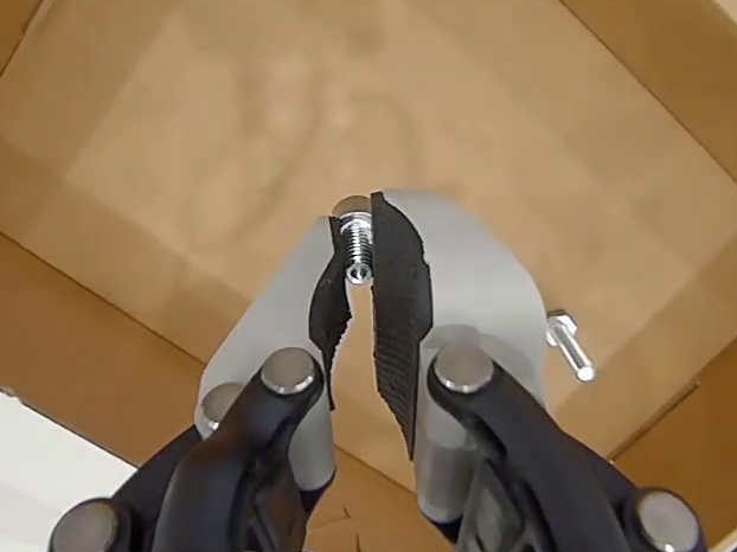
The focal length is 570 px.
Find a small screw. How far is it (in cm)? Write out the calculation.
Position in the image: (564, 345)
Endpoints: (552, 310), (583, 381)
Size in the image = sqrt((583 - 552)^2 + (381 - 310)^2) = 77 px
Real size ≈ 3.4 cm
Distance from the camera = focal length * real size / size in the image = 570 * 3.4 / 77 = 25.2 cm
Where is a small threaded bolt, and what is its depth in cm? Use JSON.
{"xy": [354, 241], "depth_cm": 12.8}
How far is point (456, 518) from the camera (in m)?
0.094
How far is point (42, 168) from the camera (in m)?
0.213
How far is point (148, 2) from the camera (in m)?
0.196
